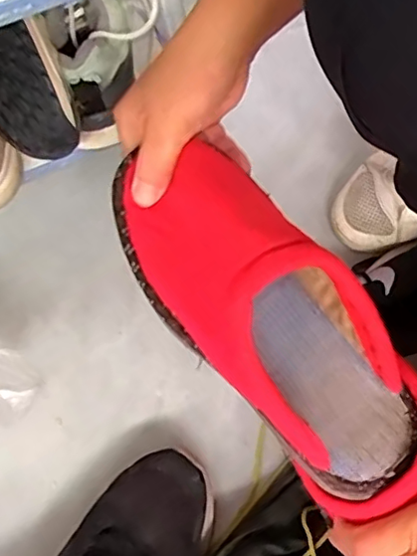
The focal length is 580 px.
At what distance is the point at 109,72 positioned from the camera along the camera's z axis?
0.493 meters

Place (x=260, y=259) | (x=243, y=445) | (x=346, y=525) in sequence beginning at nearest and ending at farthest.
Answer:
1. (x=260, y=259)
2. (x=346, y=525)
3. (x=243, y=445)

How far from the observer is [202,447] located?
518 mm

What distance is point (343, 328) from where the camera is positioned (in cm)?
33.8

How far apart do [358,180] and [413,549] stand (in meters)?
0.338

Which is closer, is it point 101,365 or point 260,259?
point 260,259

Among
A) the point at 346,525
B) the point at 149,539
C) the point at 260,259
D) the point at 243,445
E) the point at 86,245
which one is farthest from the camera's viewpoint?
the point at 86,245

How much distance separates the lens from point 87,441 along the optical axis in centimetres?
52.9

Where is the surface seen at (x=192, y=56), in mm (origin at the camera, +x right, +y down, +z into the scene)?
(-8, -130, 353)

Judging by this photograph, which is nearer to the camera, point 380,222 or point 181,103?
point 181,103

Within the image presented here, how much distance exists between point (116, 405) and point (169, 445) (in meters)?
0.061

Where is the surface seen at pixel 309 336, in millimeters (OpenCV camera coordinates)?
(63, 37, 354)

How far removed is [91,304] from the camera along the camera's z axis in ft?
1.851

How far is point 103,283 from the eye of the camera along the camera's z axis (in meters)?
0.566

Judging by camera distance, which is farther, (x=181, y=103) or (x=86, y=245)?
(x=86, y=245)

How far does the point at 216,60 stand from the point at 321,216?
0.826ft

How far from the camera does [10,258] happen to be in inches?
22.56

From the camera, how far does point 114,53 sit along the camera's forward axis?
49.6 centimetres

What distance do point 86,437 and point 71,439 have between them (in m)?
0.013

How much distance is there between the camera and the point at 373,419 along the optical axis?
0.335m

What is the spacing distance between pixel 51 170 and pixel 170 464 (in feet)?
0.964

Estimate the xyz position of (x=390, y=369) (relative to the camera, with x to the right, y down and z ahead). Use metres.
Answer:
(0.107, 0.054, 0.327)

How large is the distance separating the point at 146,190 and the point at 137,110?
48 mm
